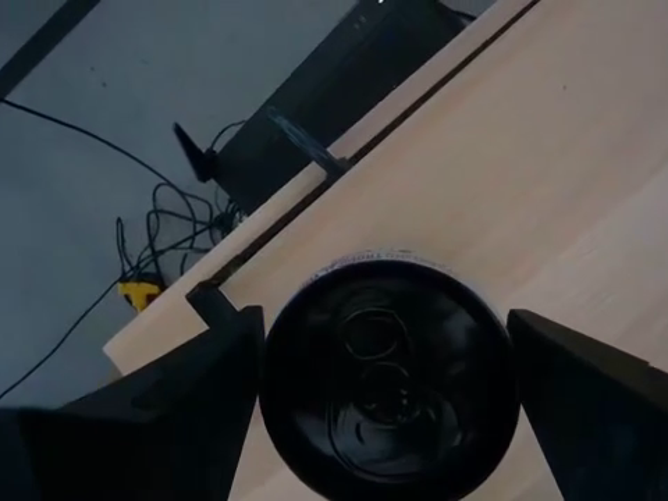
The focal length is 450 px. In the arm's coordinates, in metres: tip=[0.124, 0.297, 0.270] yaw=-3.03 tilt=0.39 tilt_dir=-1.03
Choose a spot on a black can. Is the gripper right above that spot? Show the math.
Black can: pixel (388, 391)
Going straight down, the gripper lands at: (398, 333)
Error right in the picture ≈ -0.001 m
Error up in the picture ≈ -0.009 m
Picture right, in the arm's axes = (cos(yaw), sin(yaw)) = (cos(-3.03), sin(-3.03)) = (-0.994, -0.111)
Picture up, in the arm's axes = (-sin(yaw), cos(yaw)) = (0.111, -0.994)
Move = error right · picture right + error up · picture up = -0.001 · (-0.994, -0.111) + (-0.009) · (0.111, -0.994) = (0.000, 0.009) m
New position = tip + move = (0.124, 0.297) + (0.000, 0.009) = (0.124, 0.306) m
Length of the move = √(0.000² + 0.009²) = 0.009 m
Lined up (within 0.02 m)? 0.009 < 0.02, so yes
